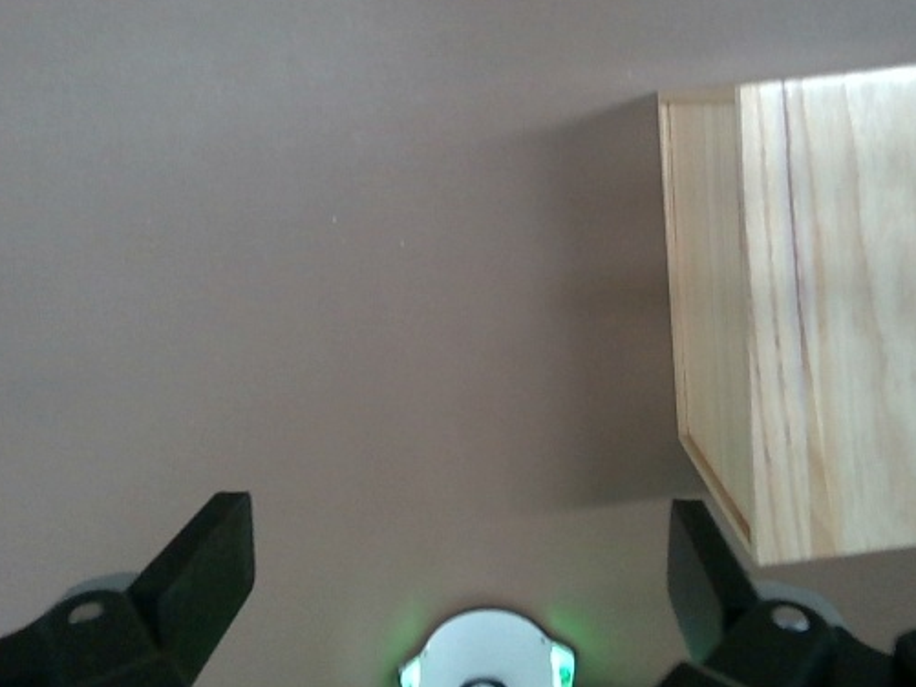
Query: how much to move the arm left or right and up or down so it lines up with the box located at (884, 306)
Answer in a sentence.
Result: Centering the claw on the box means moving it 26.4 centimeters to the right and 1.2 centimeters up.
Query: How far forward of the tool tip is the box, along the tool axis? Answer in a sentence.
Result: The forward distance from the fingertips along the gripper's axis to the box is 31.3 centimeters.
